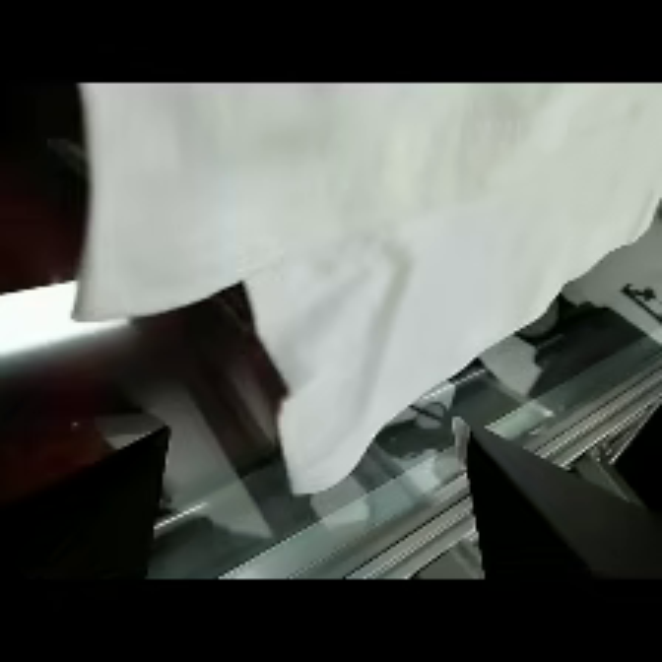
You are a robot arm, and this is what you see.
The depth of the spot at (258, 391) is nineteen centimetres.
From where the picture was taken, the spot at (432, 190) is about eighteen centimetres away.
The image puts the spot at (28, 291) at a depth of twelve centimetres.
